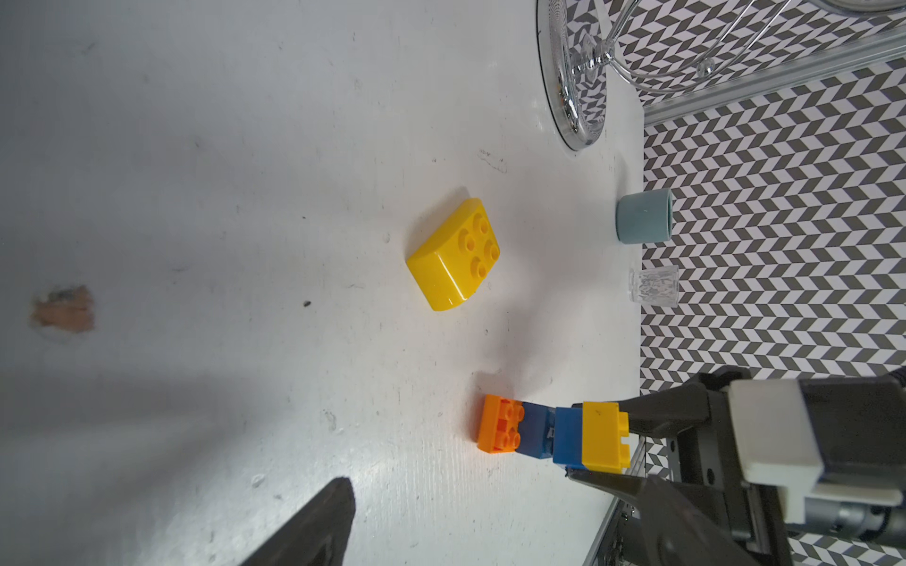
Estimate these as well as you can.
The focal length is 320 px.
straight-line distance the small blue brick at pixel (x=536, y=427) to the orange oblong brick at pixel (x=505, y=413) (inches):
0.9
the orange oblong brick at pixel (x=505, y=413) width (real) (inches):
1.0
